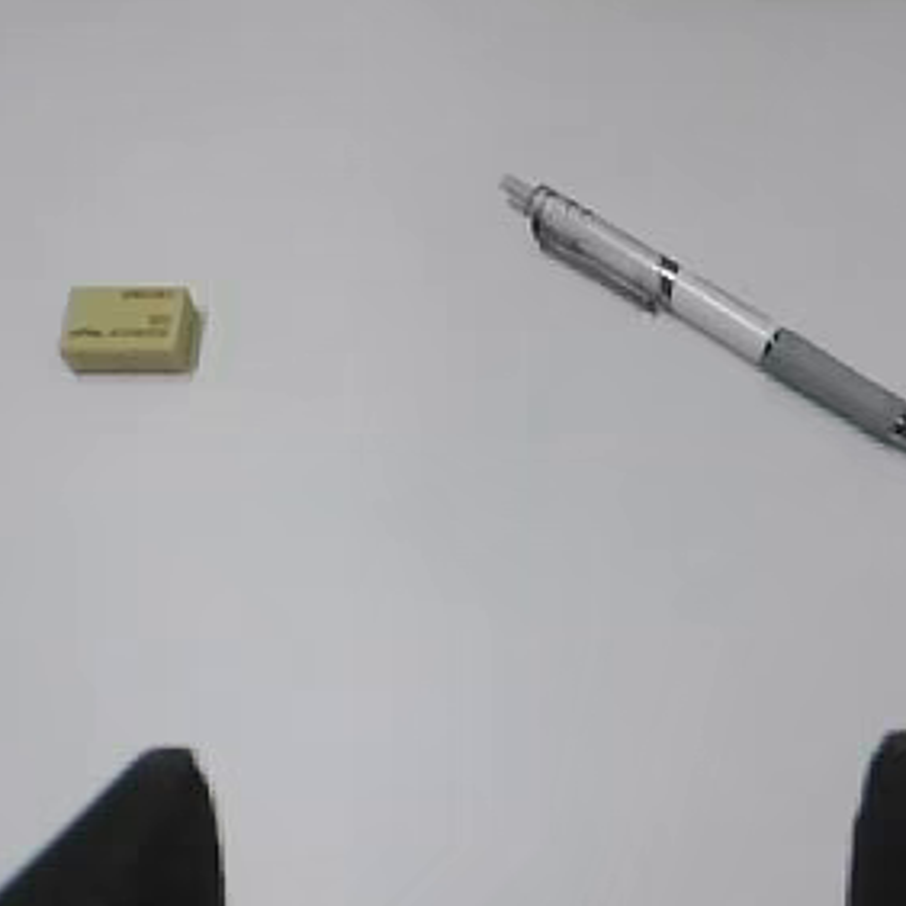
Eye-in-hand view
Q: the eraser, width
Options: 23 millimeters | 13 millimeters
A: 23 millimeters
